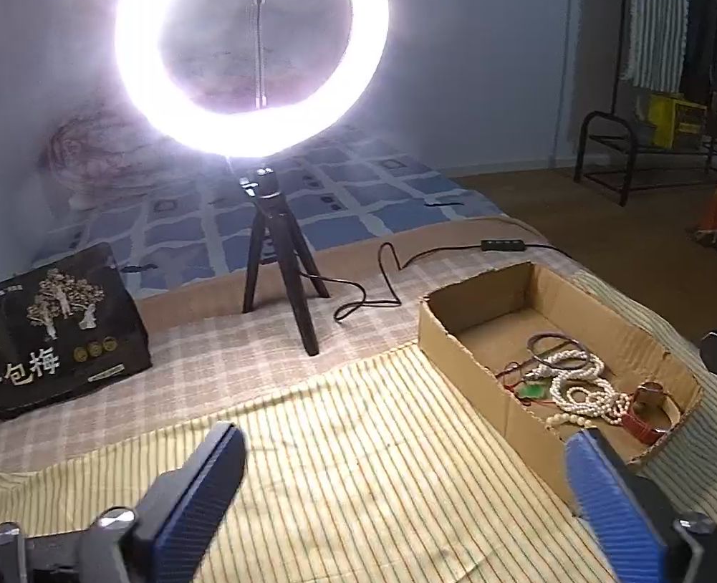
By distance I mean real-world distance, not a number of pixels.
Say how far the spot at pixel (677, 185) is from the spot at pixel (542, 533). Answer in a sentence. The estimated distance from the spot at pixel (542, 533) to the spot at pixel (677, 185) is 243.1 centimetres.
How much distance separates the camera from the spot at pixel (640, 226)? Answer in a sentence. The spot at pixel (640, 226) is at a depth of 149.4 centimetres.
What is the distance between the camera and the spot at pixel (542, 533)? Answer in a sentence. The spot at pixel (542, 533) is at a depth of 27.3 centimetres.
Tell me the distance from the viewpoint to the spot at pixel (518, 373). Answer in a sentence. Seen from the camera, the spot at pixel (518, 373) lies at a depth of 41.4 centimetres.
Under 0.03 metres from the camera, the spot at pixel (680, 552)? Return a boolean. false
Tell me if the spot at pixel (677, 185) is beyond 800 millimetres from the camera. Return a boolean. true
